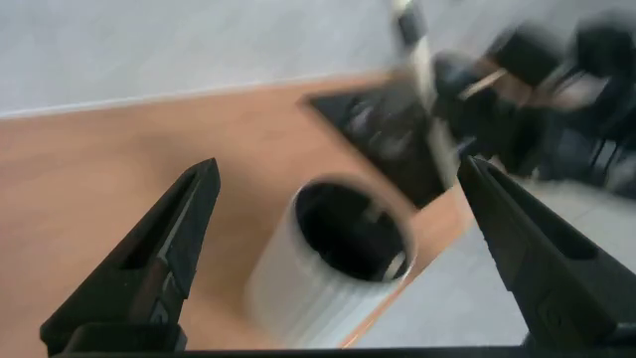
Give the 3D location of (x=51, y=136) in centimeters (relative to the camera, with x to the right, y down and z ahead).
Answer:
(-44.3, -7.8, 51.7)

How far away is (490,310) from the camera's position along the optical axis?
175.5 cm

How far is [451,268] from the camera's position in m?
1.804

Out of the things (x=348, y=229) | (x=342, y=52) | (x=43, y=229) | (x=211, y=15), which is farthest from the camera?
(x=342, y=52)

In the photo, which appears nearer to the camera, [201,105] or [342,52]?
[201,105]

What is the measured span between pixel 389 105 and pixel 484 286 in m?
1.340

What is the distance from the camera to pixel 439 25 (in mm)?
1169

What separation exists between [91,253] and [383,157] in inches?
26.97

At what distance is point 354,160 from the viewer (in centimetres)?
81.5

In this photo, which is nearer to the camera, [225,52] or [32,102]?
[32,102]

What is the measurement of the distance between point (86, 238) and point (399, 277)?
1.363 feet

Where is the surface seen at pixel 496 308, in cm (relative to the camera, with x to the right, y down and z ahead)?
(99.3, 70.0, 177.7)

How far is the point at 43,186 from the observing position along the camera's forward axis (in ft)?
1.495

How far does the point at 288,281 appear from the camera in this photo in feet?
1.083

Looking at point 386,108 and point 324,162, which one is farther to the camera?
point 386,108

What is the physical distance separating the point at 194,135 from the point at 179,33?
0.200 m

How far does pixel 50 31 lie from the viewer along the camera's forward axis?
48.0 centimetres

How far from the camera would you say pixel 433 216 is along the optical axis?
0.794m

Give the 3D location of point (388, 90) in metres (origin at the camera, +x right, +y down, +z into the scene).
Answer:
(0.256, -0.345, 1.189)

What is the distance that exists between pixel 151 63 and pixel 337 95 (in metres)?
0.559

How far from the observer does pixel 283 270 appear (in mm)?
333

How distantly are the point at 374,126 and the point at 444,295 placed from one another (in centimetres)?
117.7

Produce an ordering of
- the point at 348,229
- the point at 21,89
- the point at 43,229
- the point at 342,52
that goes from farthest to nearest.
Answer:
the point at 342,52
the point at 21,89
the point at 43,229
the point at 348,229
